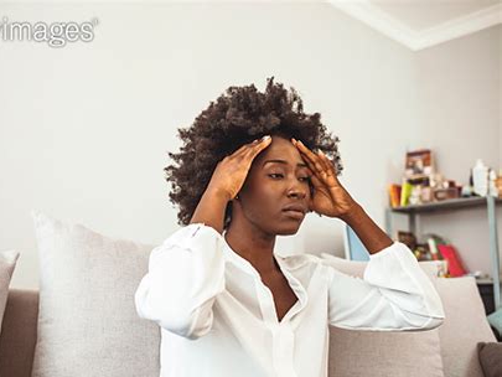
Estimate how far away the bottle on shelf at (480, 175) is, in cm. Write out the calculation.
Opposite edges: (479, 159), (479, 196)
Real span ~ 20.5 cm
Span in the image = 196 - 159 = 37 px
Focal length ~ 660 px
Distance = focal length * real span / span in the image = 660 * 20.5 / 37 = 365.7 cm
